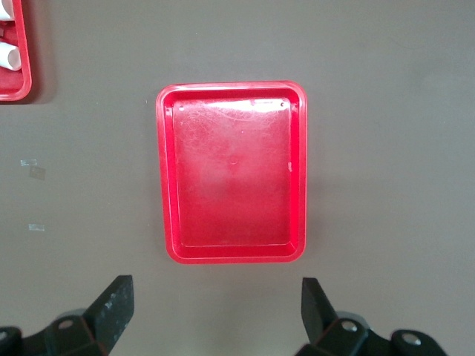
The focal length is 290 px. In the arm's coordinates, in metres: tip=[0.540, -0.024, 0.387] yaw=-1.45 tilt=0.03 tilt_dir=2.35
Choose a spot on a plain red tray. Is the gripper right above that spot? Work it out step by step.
Plain red tray: at (230, 170)
Going straight down, the gripper lands at: (236, 182)
Offset right in the image: about -0.012 m
Offset up in the image: about 0.023 m
Image right, in the arm's axes = (cos(yaw), sin(yaw)) = (cos(-1.45), sin(-1.45)) = (0.121, -0.993)
Image up, in the arm's axes = (-sin(yaw), cos(yaw)) = (0.993, 0.121)
Move = offset right * image right + offset up * image up = -0.012 * (0.121, -0.993) + 0.023 * (0.993, 0.121) = (0.021, 0.015) m
New position = tip + move = (0.540, -0.024) + (0.021, 0.015) = (0.561, -0.009) m
Distance to move = sqrt(0.021^2 + 0.015^2) = 0.026 m
Lined up (within 0.02 m)? 0.026 >= 0.02, so no
